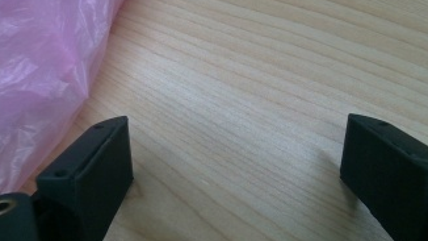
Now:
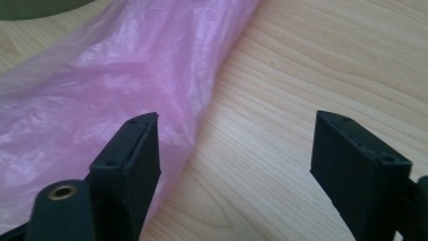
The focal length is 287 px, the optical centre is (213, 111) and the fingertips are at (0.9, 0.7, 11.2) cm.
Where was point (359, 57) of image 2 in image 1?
out of view
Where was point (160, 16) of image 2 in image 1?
out of view
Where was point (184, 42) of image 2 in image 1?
out of view
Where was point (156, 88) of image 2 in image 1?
[40, 29]
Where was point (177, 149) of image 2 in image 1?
[62, 102]
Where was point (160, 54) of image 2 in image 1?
out of view
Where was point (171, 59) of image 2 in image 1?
out of view
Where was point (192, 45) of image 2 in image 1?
out of view
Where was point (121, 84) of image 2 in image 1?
out of view
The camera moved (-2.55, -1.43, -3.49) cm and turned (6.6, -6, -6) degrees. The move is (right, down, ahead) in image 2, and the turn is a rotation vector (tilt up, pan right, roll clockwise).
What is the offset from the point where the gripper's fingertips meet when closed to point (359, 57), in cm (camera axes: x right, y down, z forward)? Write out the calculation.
Match in image 1: out of view, so can't triangulate
Depth by eye ≈ 19.0 cm
Right of the camera = (x − centre x) × depth ÷ focal length = (359 − 213) × 19.0 ÷ 287 = 9.7 cm
Down from the camera = (y − centre y) × depth ÷ focal length = (57 − 111) × 19.0 ÷ 287 = -3.6 cm
Offset = (right, down, depth) − fingertips = (9.7, -3.6, 19.0) − (0.9, 0.7, 11.2) = (8.8, -4.3, 7.8) cm
Is that point where the fingertips would close? no
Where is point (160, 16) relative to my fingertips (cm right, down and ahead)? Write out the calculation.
Match in image 1: out of view, so can't triangulate
Depth by eye ≈ 19.9 cm
Right of the camera = (x − centre x) × depth ÷ focal length = (160 − 213) × 19.9 ÷ 287 = -3.7 cm
Down from the camera = (y − centre y) × depth ÷ focal length = (16 − 111) × 19.9 ÷ 287 = -6.6 cm
Offset = (right, down, depth) − fingertips = (-3.7, -6.6, 19.9) − (0.9, 0.7, 11.2) = (-4.6, -7.3, 8.7) cm
Is that point where the fingertips would close? no
